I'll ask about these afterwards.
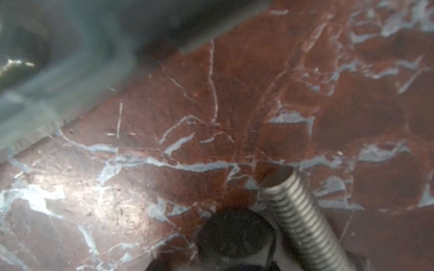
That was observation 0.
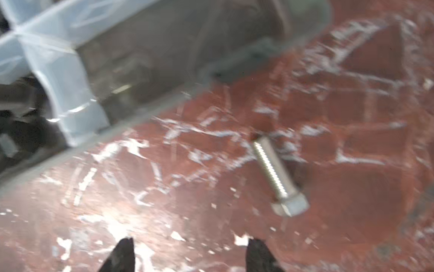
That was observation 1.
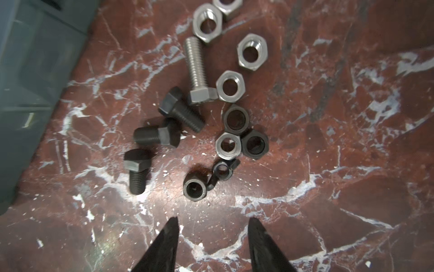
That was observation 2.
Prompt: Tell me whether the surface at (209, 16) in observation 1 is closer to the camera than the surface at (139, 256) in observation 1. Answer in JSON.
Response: {"result": true}

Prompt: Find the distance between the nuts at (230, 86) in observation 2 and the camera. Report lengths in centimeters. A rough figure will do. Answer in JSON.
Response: {"result_cm": 14}

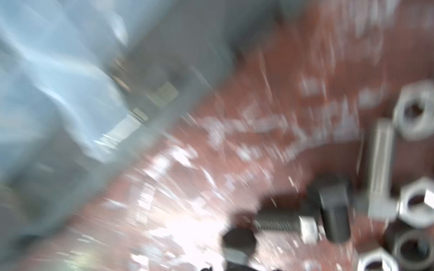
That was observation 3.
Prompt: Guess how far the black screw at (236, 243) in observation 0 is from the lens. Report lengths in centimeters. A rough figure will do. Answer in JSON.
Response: {"result_cm": 8}

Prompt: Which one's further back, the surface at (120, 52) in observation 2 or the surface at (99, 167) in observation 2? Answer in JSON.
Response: {"result": "surface at (99, 167) in observation 2"}

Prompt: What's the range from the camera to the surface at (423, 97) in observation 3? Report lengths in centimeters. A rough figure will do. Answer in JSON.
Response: {"result_cm": 12}

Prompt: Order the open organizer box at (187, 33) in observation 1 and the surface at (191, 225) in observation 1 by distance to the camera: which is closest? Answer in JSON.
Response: {"result": "open organizer box at (187, 33) in observation 1"}

